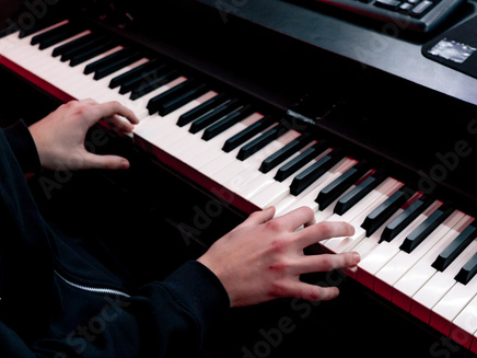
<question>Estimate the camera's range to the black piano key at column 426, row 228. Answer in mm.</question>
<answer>~1004 mm</answer>
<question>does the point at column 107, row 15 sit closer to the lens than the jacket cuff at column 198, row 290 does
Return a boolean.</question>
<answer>false</answer>
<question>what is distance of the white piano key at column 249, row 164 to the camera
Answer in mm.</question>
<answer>~1127 mm</answer>
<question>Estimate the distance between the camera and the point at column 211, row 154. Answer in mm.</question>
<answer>~1148 mm</answer>
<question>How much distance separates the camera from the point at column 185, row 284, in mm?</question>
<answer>~970 mm</answer>
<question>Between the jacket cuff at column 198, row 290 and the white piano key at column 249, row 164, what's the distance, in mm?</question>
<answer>~226 mm</answer>
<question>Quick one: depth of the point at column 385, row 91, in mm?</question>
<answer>~1067 mm</answer>
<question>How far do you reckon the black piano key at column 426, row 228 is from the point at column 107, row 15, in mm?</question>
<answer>~719 mm</answer>
